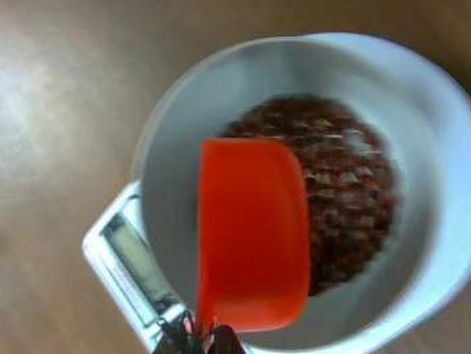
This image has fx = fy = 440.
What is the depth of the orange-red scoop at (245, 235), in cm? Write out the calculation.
Real span ≈ 2.8 cm
Edges: (198, 235), (307, 236)
Apparent span = √((307 − 198)² + (236 − 235)²) = 109 px
Depth = focal length × real span ÷ apparent span = 440 × 2.8 ÷ 109 = 11.3 cm
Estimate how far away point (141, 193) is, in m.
0.194
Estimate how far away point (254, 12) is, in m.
0.260
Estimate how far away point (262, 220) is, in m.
0.111
